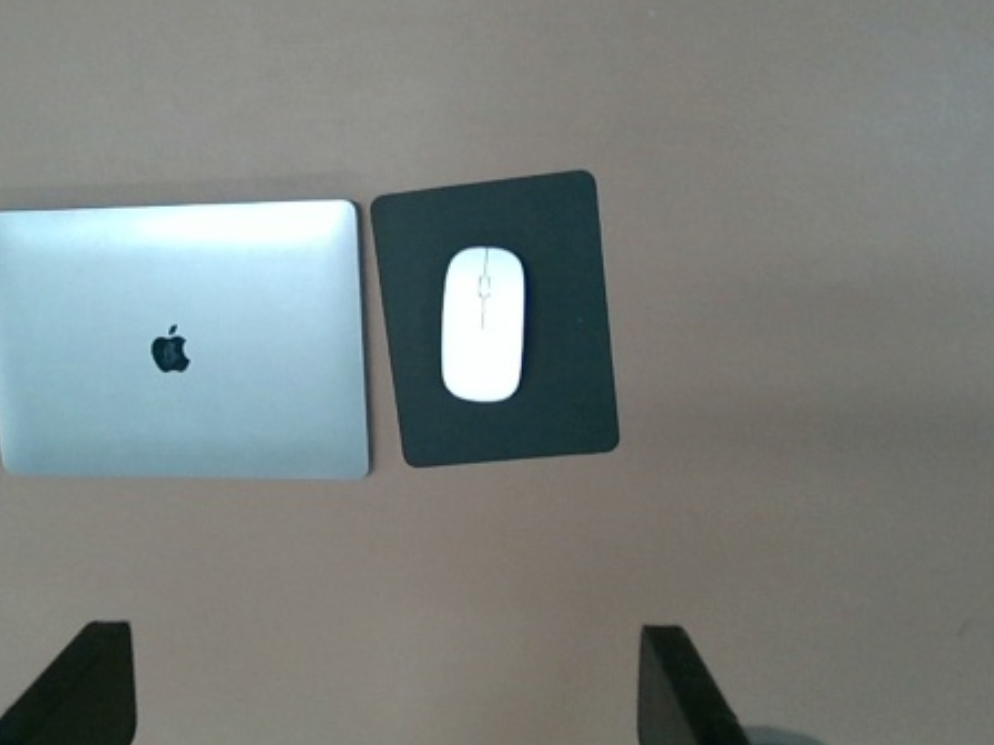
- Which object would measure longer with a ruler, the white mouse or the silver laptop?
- the silver laptop
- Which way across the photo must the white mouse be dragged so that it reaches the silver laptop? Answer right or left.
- left
